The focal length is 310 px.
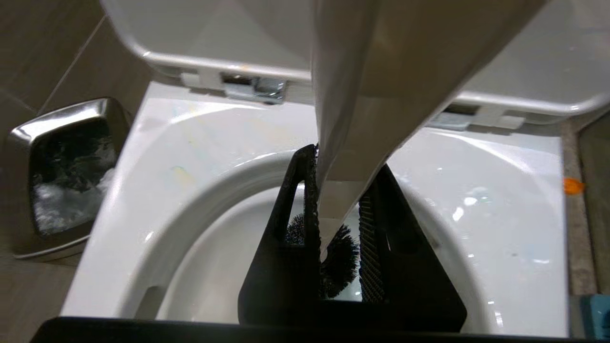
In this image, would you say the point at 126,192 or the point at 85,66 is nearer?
the point at 126,192

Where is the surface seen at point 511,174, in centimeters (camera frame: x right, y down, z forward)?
(17.7, 0.4, 26.1)

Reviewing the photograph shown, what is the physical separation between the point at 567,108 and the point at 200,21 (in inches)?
11.65

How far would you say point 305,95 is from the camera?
289 millimetres

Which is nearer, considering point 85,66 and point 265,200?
point 265,200

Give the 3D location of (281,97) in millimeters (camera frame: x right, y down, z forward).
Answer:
(-22, -69, 292)

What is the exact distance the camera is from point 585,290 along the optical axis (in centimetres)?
54.7

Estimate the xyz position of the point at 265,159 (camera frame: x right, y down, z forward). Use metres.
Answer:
(-0.037, -0.010, 0.279)

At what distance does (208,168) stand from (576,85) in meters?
0.297

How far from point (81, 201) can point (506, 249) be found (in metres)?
0.546

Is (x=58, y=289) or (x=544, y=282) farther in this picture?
(x=58, y=289)

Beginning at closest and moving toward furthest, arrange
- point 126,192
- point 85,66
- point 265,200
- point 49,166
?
1. point 126,192
2. point 265,200
3. point 49,166
4. point 85,66

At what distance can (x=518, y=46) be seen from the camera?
0.676 feet

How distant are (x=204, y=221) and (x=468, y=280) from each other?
0.240m

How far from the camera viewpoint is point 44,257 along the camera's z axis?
0.385 m

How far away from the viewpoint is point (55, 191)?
1.466 feet

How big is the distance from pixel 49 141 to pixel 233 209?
14.13 inches

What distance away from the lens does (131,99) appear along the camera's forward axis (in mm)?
678

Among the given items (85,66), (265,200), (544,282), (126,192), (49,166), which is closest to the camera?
(544,282)

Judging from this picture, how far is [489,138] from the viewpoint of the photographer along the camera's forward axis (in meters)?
0.274

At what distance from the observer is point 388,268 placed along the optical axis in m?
0.075

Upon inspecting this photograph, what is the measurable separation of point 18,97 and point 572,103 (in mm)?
687

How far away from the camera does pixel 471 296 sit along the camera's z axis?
0.799 ft
